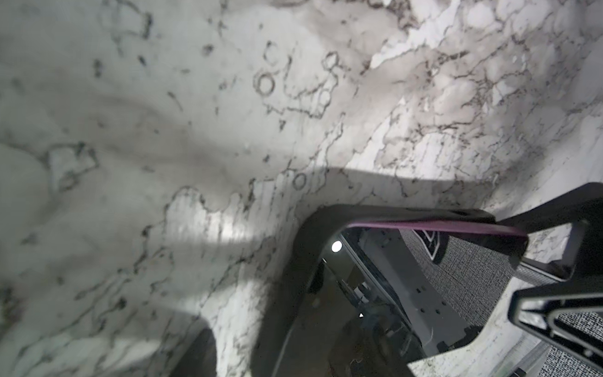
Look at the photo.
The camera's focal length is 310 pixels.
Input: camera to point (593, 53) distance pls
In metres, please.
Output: ~0.218 m
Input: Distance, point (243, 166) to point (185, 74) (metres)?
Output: ~0.027 m
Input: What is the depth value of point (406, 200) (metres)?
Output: ~0.139 m
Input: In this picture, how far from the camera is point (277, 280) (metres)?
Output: ~0.106 m
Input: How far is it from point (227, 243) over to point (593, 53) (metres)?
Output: ~0.276 m
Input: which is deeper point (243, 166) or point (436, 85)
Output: point (436, 85)
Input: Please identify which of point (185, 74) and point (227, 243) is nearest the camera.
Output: point (185, 74)
